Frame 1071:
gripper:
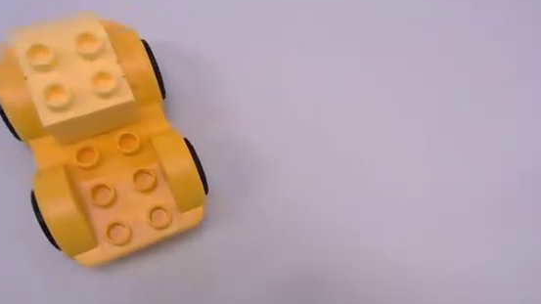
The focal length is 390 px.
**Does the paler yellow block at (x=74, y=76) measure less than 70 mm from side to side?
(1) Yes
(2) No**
1

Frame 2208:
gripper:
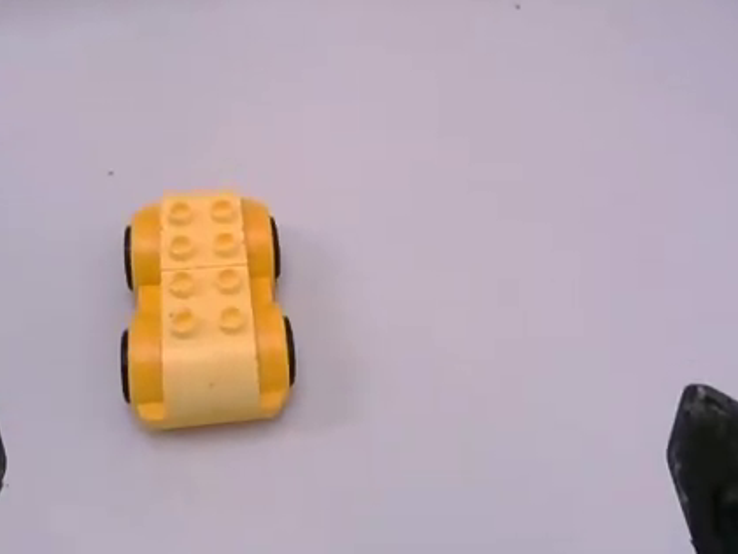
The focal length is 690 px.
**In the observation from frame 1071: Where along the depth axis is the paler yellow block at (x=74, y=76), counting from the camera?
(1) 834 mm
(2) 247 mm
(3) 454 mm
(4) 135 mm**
4

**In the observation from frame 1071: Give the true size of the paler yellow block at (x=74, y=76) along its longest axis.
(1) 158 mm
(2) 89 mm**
2

